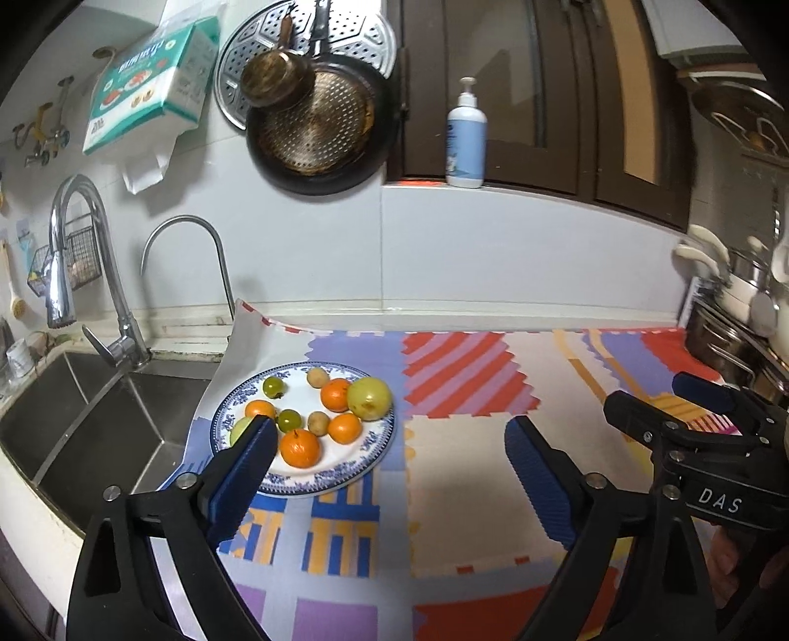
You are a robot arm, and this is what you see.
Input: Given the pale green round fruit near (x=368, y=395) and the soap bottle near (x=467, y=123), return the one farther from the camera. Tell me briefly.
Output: The soap bottle lies farther out.
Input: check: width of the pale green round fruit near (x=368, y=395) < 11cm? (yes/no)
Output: Yes
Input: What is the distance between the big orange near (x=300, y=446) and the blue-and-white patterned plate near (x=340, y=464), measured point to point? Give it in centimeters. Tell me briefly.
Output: Just about 4cm.
